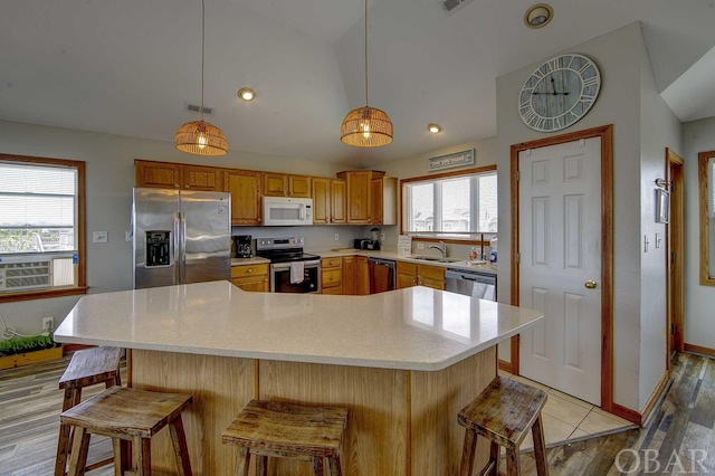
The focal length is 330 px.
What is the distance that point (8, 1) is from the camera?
2.39 metres

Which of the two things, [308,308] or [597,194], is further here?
[597,194]

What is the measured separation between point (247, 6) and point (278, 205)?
2.35 m

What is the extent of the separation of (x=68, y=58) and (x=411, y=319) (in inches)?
143

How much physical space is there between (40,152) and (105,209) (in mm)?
781

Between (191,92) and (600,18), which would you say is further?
(191,92)

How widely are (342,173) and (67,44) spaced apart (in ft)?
11.4

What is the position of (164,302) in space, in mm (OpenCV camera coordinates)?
(-1128, 376, 1921)

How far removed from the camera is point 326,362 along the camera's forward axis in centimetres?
116

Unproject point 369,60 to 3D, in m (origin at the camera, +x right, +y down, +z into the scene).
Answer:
(0.12, -1.82, 3.38)

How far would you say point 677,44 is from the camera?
2.10 metres

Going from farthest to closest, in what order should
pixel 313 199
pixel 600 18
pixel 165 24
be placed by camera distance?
pixel 313 199, pixel 165 24, pixel 600 18

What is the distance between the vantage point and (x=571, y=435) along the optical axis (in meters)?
2.09

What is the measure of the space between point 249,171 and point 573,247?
375 centimetres

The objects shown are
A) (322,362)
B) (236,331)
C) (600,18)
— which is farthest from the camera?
(600,18)

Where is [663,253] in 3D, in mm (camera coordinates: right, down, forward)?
(2378, 117, 2555)

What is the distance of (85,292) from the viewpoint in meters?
3.64

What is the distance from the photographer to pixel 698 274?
10.6 feet

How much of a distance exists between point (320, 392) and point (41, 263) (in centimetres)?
384

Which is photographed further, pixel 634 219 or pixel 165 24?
pixel 165 24

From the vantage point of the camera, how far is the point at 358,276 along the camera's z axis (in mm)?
5074

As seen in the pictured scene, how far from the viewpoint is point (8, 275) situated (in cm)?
333

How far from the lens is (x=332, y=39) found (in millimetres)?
3279
